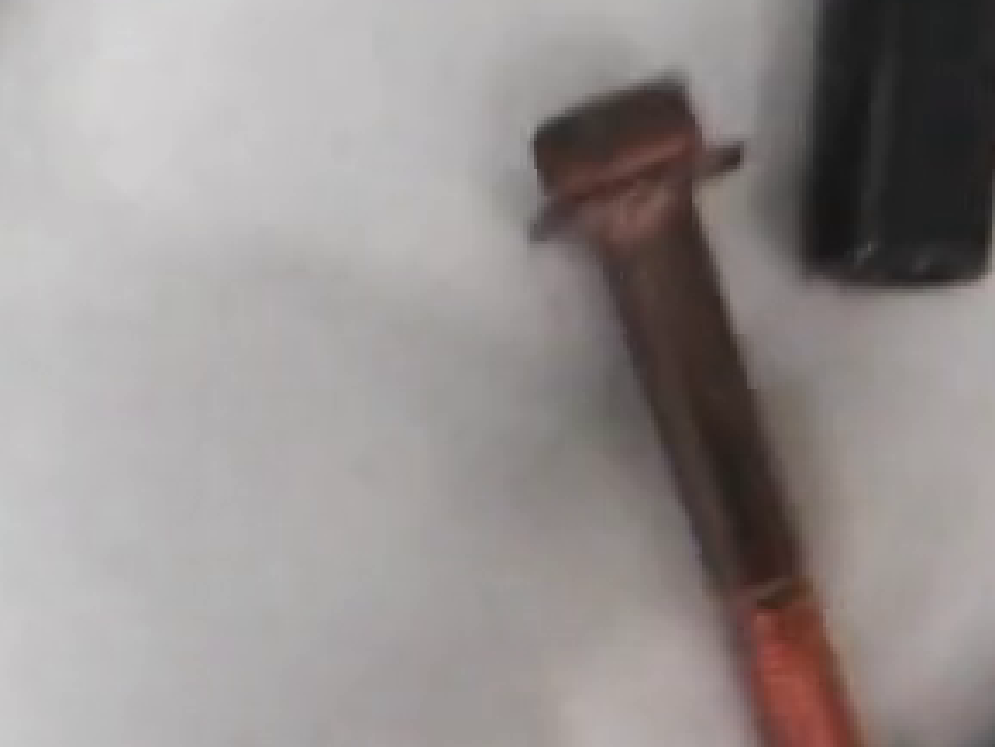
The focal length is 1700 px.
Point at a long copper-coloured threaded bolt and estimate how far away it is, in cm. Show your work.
Position in the image: (628, 156)
Endpoints: (619, 94), (761, 743)
Size in pixels = √((761 - 619)² + (743 - 94)²) = 664 px
Physical size ≈ 6.6 cm
Depth = focal length × physical size / size in pixels = 1700 × 6.6 / 664 = 16.9 cm
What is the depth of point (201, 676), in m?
0.169
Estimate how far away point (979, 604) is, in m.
0.185
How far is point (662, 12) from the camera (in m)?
0.168
